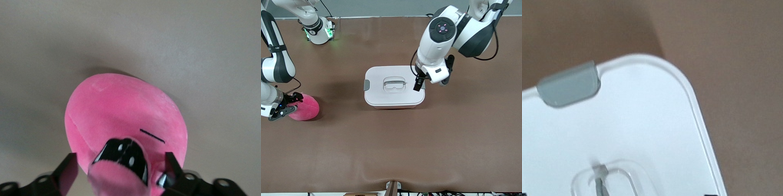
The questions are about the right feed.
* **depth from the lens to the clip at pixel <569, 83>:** 29.5 centimeters
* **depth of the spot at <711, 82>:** 45.2 centimeters
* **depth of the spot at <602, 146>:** 31.6 centimeters
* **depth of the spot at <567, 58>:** 44.7 centimeters
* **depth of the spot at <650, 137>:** 31.3 centimeters
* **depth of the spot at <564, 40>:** 44.2 centimeters
